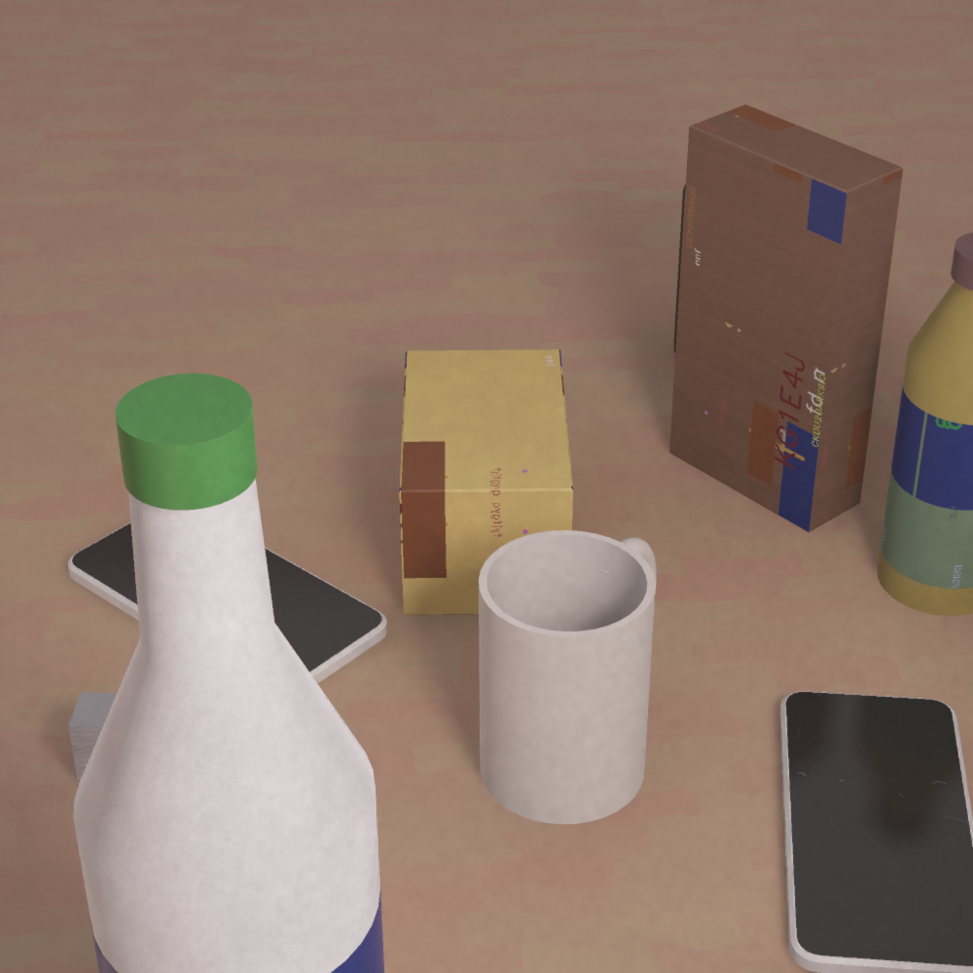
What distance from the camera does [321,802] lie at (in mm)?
466

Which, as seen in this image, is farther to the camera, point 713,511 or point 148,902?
point 713,511

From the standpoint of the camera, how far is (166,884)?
0.457m

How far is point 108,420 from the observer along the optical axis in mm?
984

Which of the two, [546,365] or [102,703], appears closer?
[102,703]

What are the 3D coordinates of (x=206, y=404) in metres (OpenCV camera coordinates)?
(-0.062, -0.018, 0.425)

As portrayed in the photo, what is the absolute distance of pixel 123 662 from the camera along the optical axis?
0.824 m

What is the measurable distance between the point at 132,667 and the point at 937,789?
393 mm

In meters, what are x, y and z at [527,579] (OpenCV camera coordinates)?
(0.016, 0.036, 0.750)

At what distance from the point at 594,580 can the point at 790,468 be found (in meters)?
0.179

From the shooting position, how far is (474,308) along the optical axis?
1081mm

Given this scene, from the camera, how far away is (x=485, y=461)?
2.725ft

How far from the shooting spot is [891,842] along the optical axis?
0.722m

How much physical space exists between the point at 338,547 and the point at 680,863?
248mm

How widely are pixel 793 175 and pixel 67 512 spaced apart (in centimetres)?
37.3

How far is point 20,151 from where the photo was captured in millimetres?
1258

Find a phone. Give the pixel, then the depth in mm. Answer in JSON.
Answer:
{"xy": [876, 835], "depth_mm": 725}

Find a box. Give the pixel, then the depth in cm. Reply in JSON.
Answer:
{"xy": [780, 311], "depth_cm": 85.9}
